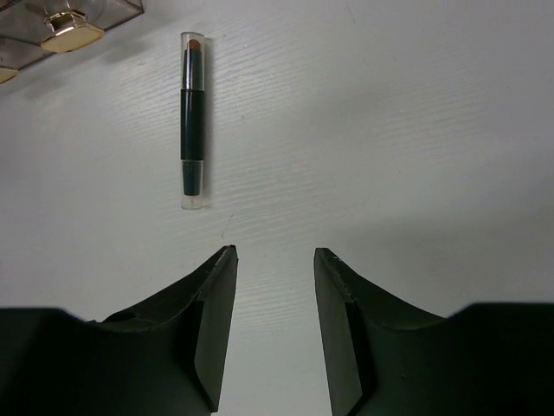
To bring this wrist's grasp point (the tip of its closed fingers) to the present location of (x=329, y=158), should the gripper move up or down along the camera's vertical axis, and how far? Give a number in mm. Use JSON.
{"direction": "up", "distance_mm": 54}

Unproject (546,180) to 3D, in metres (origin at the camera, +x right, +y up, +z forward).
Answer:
(0.166, 0.016, 0.205)

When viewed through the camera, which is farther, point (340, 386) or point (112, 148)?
point (112, 148)

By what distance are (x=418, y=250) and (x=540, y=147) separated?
9.5cm

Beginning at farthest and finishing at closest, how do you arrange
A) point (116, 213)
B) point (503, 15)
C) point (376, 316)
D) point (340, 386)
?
point (116, 213), point (503, 15), point (340, 386), point (376, 316)

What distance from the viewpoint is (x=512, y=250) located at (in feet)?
0.717

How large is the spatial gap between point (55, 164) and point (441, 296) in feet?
1.053

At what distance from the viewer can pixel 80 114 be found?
0.886 feet

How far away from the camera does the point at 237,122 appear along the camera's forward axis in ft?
0.794

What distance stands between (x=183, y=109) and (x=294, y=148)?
8.1 cm

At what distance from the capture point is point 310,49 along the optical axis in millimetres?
220

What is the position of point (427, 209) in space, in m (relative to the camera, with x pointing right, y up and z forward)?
(0.102, -0.002, 0.225)

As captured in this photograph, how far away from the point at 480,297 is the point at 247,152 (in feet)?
0.622

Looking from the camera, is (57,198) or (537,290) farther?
(57,198)

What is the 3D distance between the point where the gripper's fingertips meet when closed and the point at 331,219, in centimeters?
10.2

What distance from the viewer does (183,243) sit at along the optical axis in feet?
0.898

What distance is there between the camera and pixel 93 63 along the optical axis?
0.845 ft

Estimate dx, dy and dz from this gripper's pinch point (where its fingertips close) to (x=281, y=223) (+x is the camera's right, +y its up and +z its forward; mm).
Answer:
(6, 9, 102)

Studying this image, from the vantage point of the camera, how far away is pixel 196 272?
0.112 meters

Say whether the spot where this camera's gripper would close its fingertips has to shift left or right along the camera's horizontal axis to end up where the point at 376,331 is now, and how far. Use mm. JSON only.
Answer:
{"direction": "right", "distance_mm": 18}

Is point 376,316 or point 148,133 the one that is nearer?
point 376,316

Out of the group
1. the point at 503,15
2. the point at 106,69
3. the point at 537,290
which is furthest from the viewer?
the point at 106,69

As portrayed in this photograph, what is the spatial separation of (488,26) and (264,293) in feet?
0.749

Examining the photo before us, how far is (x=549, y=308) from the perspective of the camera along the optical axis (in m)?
0.033

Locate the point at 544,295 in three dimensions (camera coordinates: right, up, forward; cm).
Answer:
(17.7, -5.8, 22.0)

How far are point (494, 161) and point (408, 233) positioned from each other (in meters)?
0.069

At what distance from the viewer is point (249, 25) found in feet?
0.741
